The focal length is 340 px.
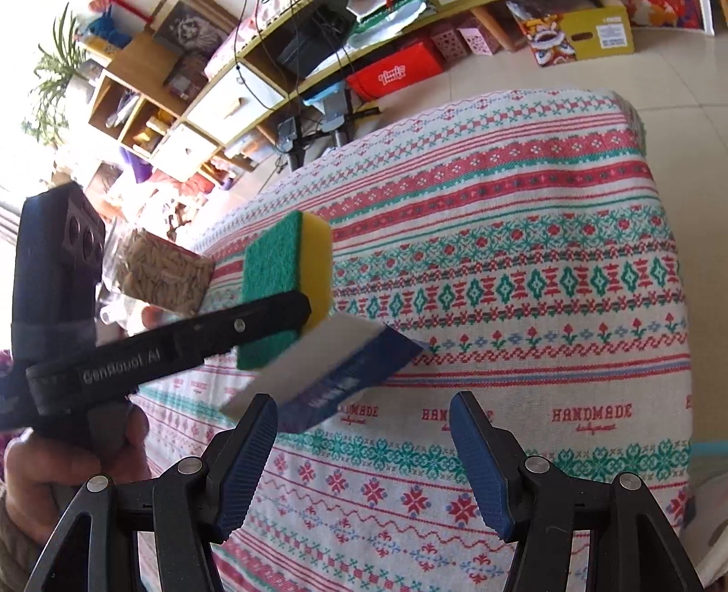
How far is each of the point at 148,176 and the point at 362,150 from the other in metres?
1.57

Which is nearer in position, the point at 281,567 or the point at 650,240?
the point at 650,240

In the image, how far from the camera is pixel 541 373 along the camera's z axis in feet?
0.47

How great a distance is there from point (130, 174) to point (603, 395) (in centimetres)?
188.2

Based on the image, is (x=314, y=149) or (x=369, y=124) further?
(x=314, y=149)

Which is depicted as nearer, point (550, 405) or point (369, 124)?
point (550, 405)

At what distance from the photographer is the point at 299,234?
173 mm

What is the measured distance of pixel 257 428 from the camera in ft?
0.25

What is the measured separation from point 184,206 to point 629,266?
1.86 meters

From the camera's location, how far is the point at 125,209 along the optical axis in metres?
1.70

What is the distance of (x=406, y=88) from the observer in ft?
2.73

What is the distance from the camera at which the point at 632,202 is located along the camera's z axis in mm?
137

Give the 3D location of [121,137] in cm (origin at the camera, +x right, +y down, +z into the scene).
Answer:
(-103.1, -71.5, 101.4)

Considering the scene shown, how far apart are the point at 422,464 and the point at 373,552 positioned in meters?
0.06

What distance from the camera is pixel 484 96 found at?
22.0 centimetres

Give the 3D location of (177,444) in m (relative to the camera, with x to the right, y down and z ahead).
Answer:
(-0.215, 0.155, 0.319)

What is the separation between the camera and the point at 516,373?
0.15 m

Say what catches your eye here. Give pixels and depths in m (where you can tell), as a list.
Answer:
- tablecloth (523, 273): 0.161 m
- sponge (272, 262): 0.183 m
- blue carton (339, 374)
